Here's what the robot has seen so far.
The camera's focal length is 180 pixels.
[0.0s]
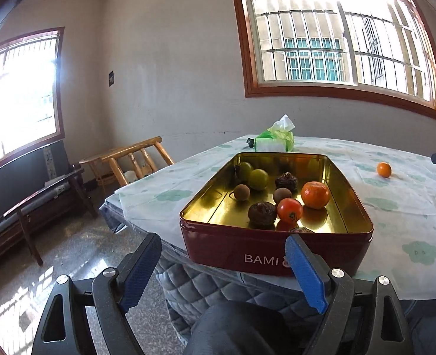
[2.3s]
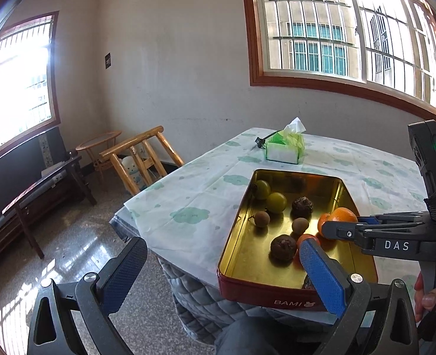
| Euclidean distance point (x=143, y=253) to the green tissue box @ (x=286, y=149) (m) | 0.45 |
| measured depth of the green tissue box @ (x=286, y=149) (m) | 0.47 |
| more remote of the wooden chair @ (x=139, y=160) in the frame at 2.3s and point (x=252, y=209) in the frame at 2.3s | wooden chair @ (x=139, y=160) in the frame at 2.3s |
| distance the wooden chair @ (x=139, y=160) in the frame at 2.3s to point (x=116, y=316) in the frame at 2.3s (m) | 0.78 |
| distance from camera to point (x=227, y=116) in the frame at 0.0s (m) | 1.29 |
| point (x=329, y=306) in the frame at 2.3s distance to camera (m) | 0.06 |
